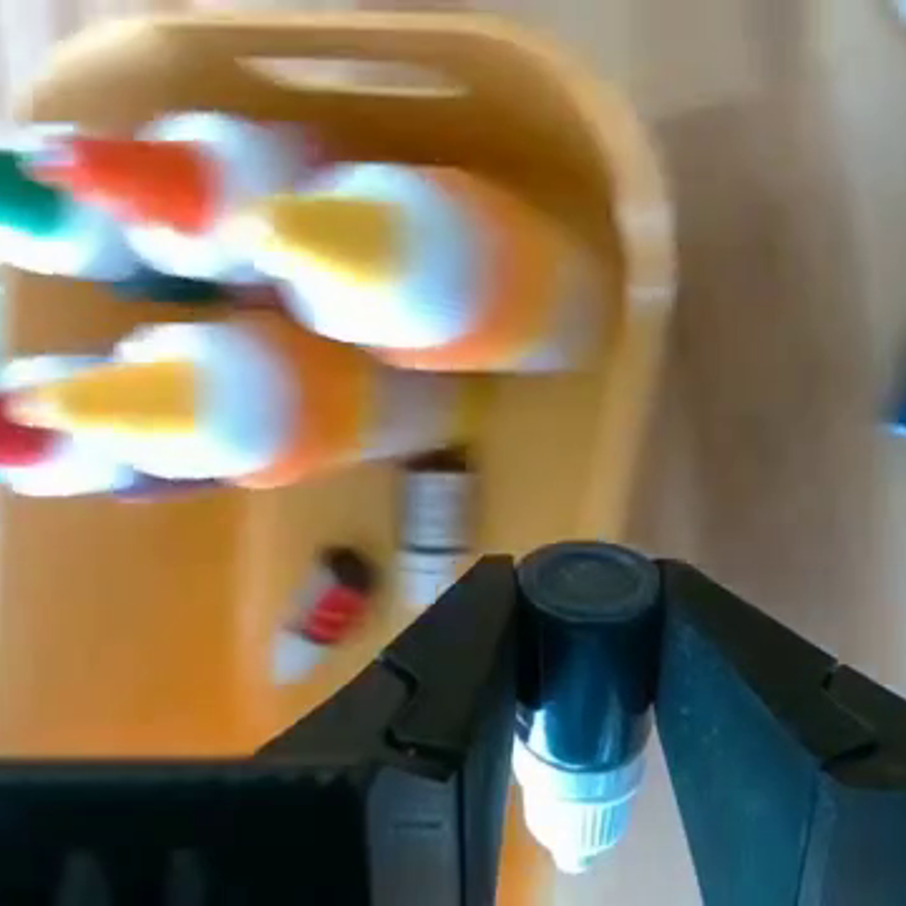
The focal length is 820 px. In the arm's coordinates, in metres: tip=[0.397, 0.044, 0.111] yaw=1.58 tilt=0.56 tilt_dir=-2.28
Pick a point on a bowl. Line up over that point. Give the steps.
Bowl: pixel (630, 230)
Going straight down, the gripper lands at: (597, 601)
Error right in the image ≈ -0.001 m
Error up in the image ≈ 0.056 m
Image right, in the arm's axes = (cos(yaw), sin(yaw)) = (cos(1.58), sin(1.58)) = (-0.009, 1.000)
Image up, in the arm's axes = (-sin(yaw), cos(yaw)) = (-1.000, -0.009)
Move = error right * image right + error up * image up = -0.001 * (-0.009, 1.000) + 0.056 * (-1.000, -0.009) = (-0.056, -0.002) m
Target = tip + move = (0.397, 0.044) + (-0.056, -0.002) = (0.341, 0.042) m
Length of the move = sqrt((-0.056)^2 + (-0.002)^2) = 0.056 m
Lined up before the move (within 0.02 m)? 0.056 >= 0.02, so no
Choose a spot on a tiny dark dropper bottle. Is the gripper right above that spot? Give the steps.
Tiny dark dropper bottle: pixel (585, 660)
Going straight down, the gripper lands at: (597, 601)
Error right in the image ≈ 0.006 m
Error up in the image ≈ -0.003 m
Image right, in the arm's axes = (cos(yaw), sin(yaw)) = (cos(1.58), sin(1.58)) = (-0.009, 1.000)
Image up, in the arm's axes = (-sin(yaw), cos(yaw)) = (-1.000, -0.009)
Move = error right * image right + error up * image up = 0.006 * (-0.009, 1.000) + (-0.003) * (-1.000, -0.009) = (0.003, 0.006) m
Target = tip + move = (0.397, 0.044) + (0.003, 0.006) = (0.400, 0.050) m
Length of the move = sqrt(0.003^2 + 0.006^2) = 0.007 m
Lined up (within 0.02 m)? 0.007 < 0.02, so yes
